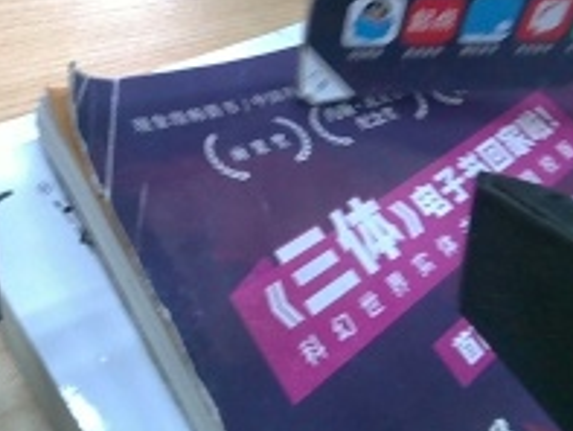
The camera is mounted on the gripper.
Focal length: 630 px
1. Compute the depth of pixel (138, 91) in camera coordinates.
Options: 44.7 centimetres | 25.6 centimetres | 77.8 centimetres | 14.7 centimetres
14.7 centimetres
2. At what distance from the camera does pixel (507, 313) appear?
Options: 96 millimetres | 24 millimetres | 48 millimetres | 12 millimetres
96 millimetres
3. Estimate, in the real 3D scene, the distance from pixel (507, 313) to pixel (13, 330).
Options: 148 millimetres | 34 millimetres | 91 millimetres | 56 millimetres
91 millimetres
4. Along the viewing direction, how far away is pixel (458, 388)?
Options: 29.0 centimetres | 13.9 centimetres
13.9 centimetres
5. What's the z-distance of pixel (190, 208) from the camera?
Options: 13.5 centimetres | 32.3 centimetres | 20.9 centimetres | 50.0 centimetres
13.5 centimetres
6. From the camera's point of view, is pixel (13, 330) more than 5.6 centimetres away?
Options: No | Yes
Yes
